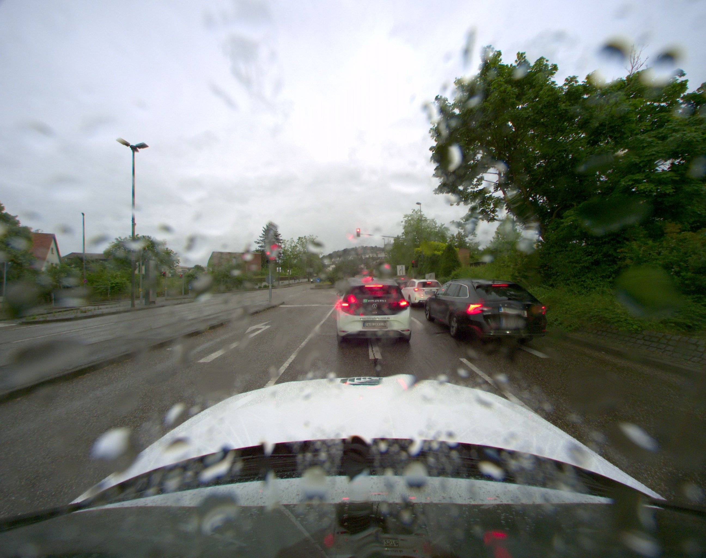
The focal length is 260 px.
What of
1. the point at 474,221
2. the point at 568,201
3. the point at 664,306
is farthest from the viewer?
the point at 474,221

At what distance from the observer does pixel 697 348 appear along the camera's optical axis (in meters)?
4.55

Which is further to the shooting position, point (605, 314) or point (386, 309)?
point (605, 314)

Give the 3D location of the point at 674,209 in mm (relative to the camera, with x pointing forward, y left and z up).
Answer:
(6895, -8267, 1752)

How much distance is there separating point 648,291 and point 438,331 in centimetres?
505

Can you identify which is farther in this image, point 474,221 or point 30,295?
point 30,295

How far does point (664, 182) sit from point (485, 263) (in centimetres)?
1692

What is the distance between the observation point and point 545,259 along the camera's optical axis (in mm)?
10193

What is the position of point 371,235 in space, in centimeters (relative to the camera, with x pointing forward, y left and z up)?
(2966, -156, 464)

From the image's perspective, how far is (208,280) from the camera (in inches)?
1537

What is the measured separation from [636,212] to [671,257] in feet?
11.9

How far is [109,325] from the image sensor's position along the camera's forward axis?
9825 millimetres

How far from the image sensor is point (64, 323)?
1105 centimetres

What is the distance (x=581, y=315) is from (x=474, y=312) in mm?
3776

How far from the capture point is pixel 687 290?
20.1 feet

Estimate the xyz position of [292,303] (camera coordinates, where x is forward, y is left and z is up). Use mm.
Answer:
(16061, 3961, -1596)

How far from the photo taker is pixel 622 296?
22.6 ft

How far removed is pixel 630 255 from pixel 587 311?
1.87 meters

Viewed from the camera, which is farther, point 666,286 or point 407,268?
point 407,268

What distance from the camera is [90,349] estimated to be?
5440 mm

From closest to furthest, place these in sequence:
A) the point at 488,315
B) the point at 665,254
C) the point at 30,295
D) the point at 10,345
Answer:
the point at 488,315 < the point at 665,254 < the point at 10,345 < the point at 30,295

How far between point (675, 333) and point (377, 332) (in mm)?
5622

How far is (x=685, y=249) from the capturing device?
6.18 metres
